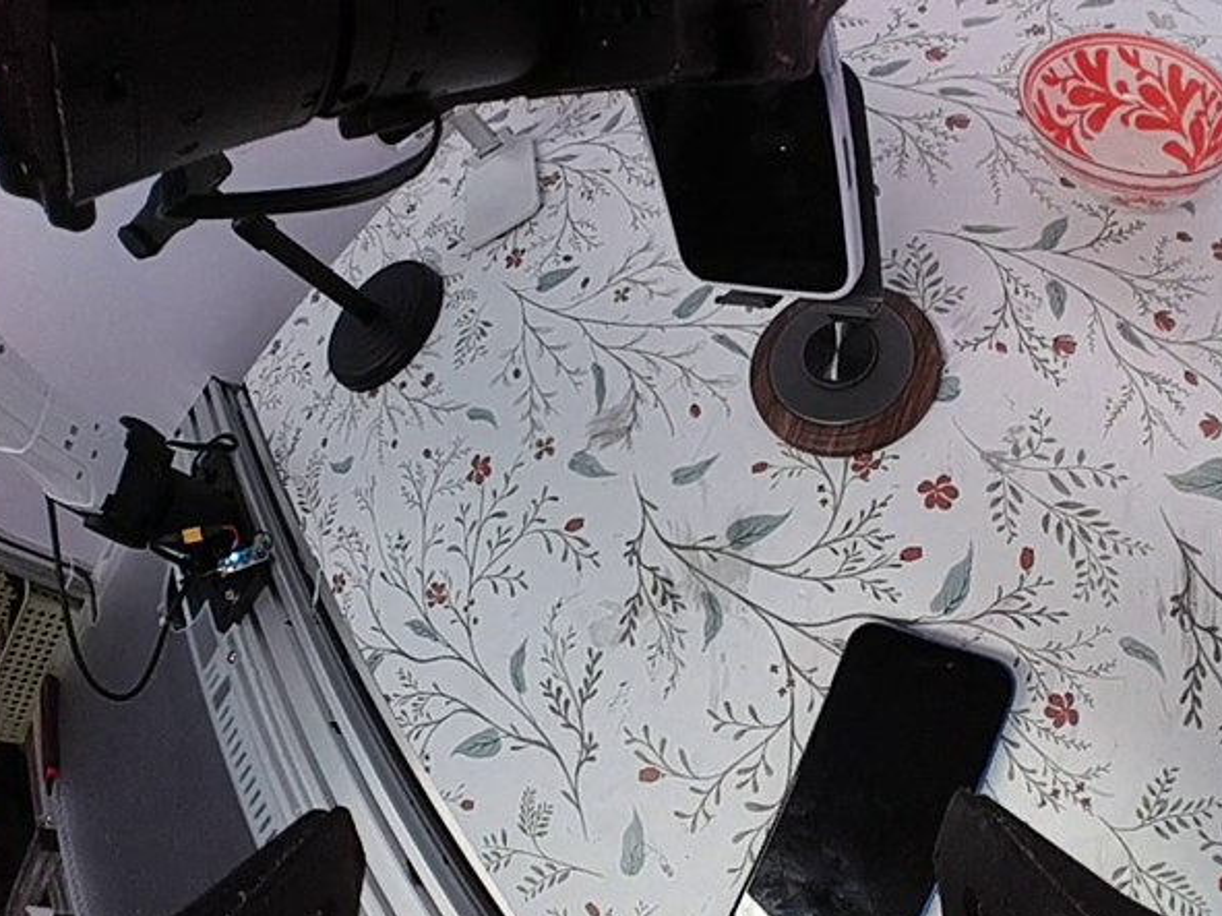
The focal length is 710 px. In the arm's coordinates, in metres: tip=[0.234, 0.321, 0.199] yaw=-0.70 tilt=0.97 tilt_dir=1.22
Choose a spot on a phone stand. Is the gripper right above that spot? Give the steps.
Phone stand: at (844, 371)
Where the gripper would land: (862, 812)
Offset right in the picture ≈ 0.018 m, after correcting for the viewing angle (in raw pixels, the point is left of the landing spot)
Offset up in the picture ≈ 0.189 m
Picture right, in the arm's axes = (cos(yaw), sin(yaw)) = (cos(-0.70), sin(-0.70)) = (0.765, -0.644)
Picture up, in the arm's axes = (-sin(yaw), cos(yaw)) = (0.644, 0.765)
Move = offset right × picture right + offset up × picture up = 0.018 × (0.765, -0.644) + 0.189 × (0.644, 0.765) = (0.135, 0.133) m
New position = tip + move = (0.234, 0.321) + (0.135, 0.133) = (0.369, 0.454) m
Length of the move = √(0.135² + 0.133²) = 0.190 m
Lined up (within 0.02 m)? 0.190 ≥ 0.02, so no
